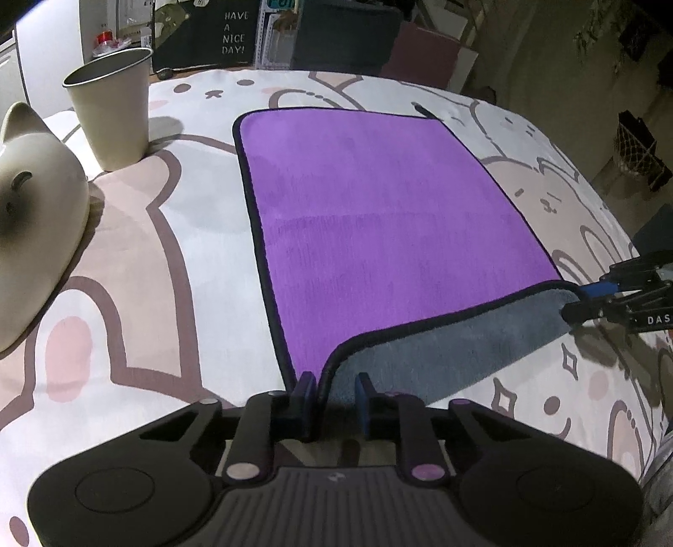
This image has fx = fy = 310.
### Tell me if the purple towel at 379,211 is nearer to the camera than 350 mm.
A: No
B: Yes
B

### Please report the distance between the lens and the beige cup at 112,114.
A: 272 mm
B: 436 mm
C: 170 mm
C

### Calculate the distance from the beige cup at 112,114 to the purple towel at 379,211.
A: 68 mm
B: 129 mm
C: 466 mm
D: 245 mm
D

### is the spot at pixel 363,194 more distant from the lens than the spot at pixel 350,248
A: Yes
B: No
A

### what depth is the spot at pixel 465,189 at
A: 502 mm
B: 831 mm
C: 304 mm
C

### Distance of the spot at pixel 487,388 from camera < 500 mm?
A: Yes
B: No
A

